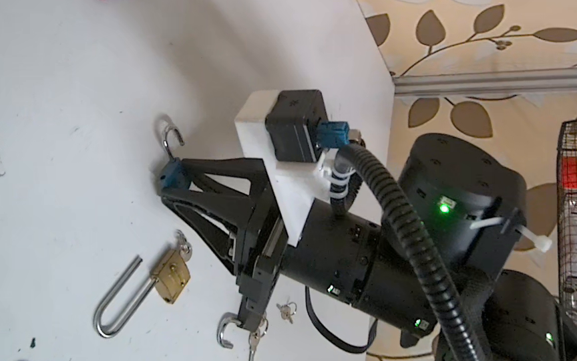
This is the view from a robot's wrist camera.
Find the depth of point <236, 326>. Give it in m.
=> From where the picture was taken, point <236, 326> is about 0.455 meters away.
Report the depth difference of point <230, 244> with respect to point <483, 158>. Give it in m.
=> Point <230, 244> is more remote from the camera than point <483, 158> by 0.055 meters.
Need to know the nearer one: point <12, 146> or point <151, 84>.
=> Between point <151, 84> and point <12, 146>, the nearer to the camera turns out to be point <12, 146>.
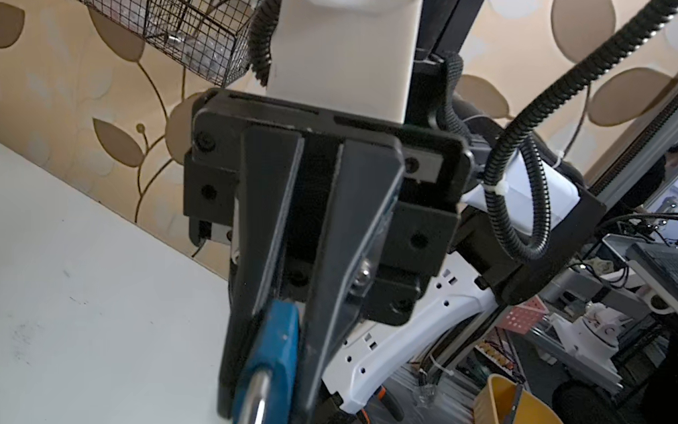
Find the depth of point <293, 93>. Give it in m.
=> From where the picture was taken, point <293, 93> is about 0.165 meters away.
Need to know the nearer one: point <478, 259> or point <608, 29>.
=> Between point <608, 29> and point <478, 259>, the nearer to the camera turns out to be point <478, 259>.
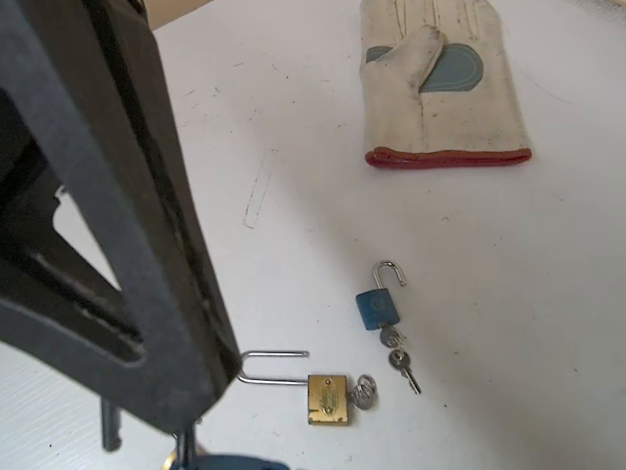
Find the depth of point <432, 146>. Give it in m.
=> From where the picture was taken, point <432, 146> is about 0.426 meters away.
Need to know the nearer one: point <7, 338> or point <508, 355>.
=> Between point <508, 355> and point <7, 338>, the nearer to the camera turns out to be point <7, 338>.
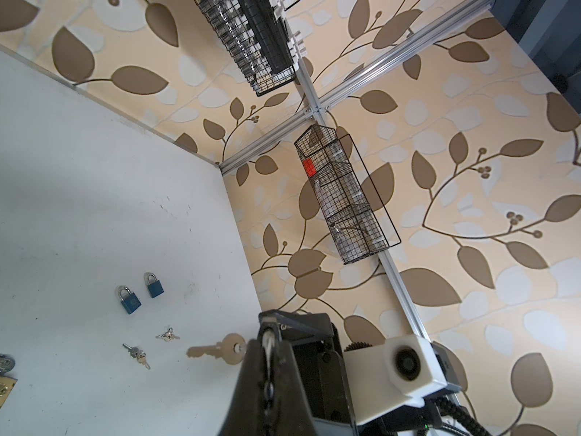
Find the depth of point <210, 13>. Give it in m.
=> From where the picture was taken, point <210, 13> is about 0.336 meters away.
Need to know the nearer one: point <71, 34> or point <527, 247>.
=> Between point <527, 247> and point <71, 34>, the nearer to the camera turns out to be point <71, 34>.
